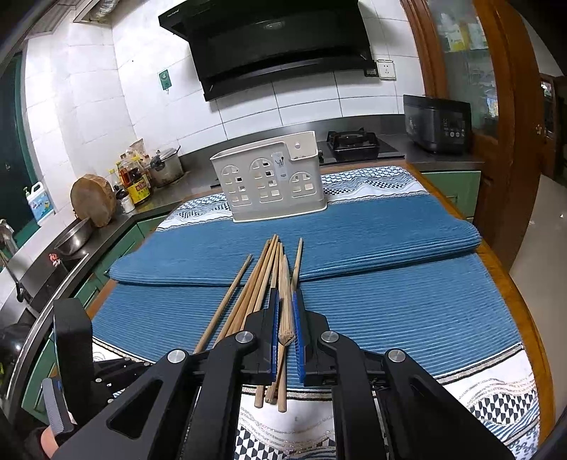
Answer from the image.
- How much distance separates the camera from point (296, 138)?
- ~0.378 meters
- Is point (451, 263) at less than 0.12 meters from the camera? Write 1 for yes and 0 for no.
- 0
- does point (406, 91) sit closer to the lens than point (200, 133) does
Write 1 for yes and 0 for no.
- 1
- What distance separates point (451, 263) from point (405, 343)?
- ~0.138 meters
